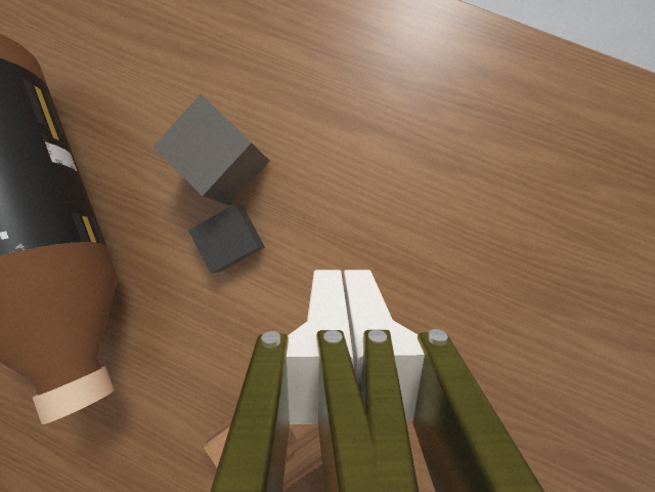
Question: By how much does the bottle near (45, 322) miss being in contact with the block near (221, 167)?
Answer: ~5cm

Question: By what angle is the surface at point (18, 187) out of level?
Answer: ~55°

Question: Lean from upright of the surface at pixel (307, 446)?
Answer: ~90°

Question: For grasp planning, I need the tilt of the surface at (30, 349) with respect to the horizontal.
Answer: ~35°

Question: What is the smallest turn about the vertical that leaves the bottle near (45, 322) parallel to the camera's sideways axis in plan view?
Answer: ~68°

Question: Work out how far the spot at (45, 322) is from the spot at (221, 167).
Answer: ~10cm

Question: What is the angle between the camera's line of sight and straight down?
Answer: ~5°

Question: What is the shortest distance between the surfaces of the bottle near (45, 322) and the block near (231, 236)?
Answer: ~4cm

